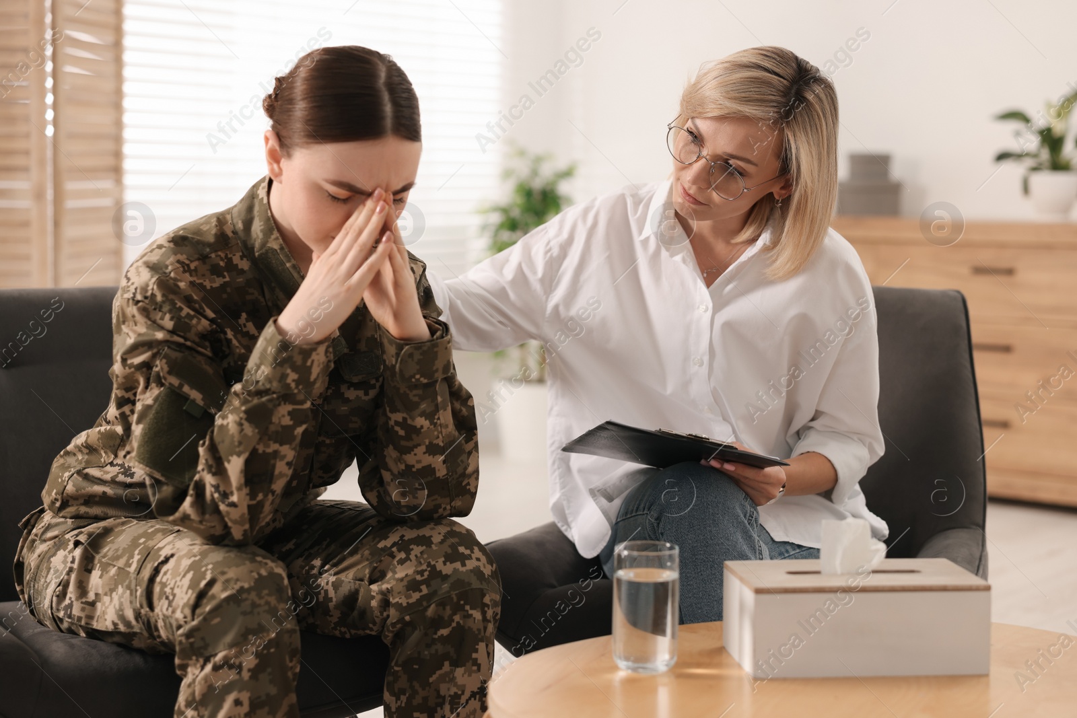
Camera-to-blonde woman at (703,330) range? (Unit: m) Number only.

1.95

which one is more distant the white tissue box or the eyeglasses

eyeglasses

closer one? the black clipboard / the glass of water

glass of water

Tell me: the surface at (716,254) or the surface at (356,83), which is nearer the camera?

surface at (356,83)

How distant is the blonde woman at (703,330) from the black clipboard at (660,447)? (Unit: m) Number only.

0.25

Tell me the distance from the camera to the surface at (322,79). (Unit: m) Number only.

1.62

What's the distance to the surface at (266,375) from the camera position? (Unit: m) Number only.

1.58

